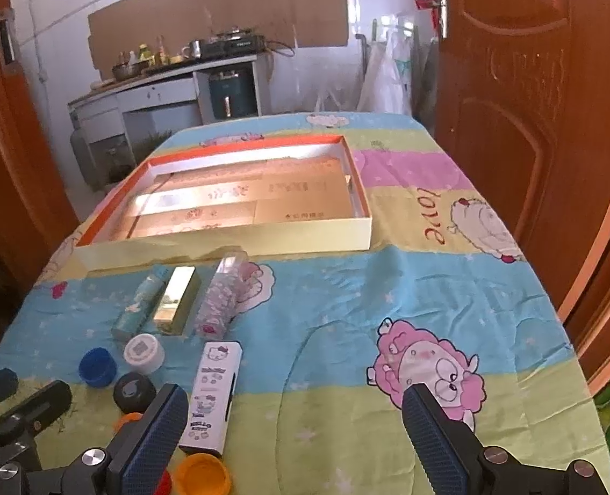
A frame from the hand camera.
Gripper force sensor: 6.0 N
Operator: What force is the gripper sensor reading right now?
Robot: 6.0 N
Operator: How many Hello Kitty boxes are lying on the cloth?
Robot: One
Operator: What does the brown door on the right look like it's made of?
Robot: Wood
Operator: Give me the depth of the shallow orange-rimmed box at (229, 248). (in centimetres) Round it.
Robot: 29 centimeters
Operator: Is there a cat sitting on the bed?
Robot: No, there is no cat on the bed.
